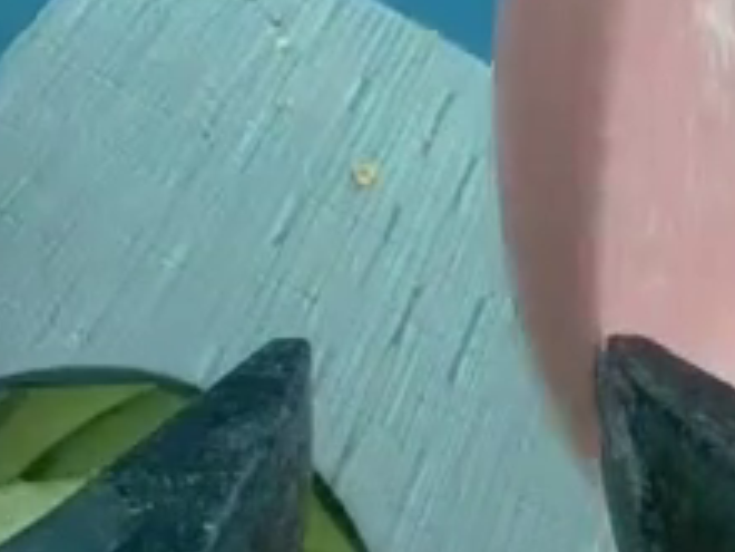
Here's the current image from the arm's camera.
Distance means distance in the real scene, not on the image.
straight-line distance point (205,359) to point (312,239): 52 mm
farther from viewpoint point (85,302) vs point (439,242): Point (439,242)
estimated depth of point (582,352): 110 mm
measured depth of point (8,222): 293 mm
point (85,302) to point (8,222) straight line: 31 mm
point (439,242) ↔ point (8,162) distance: 132 mm
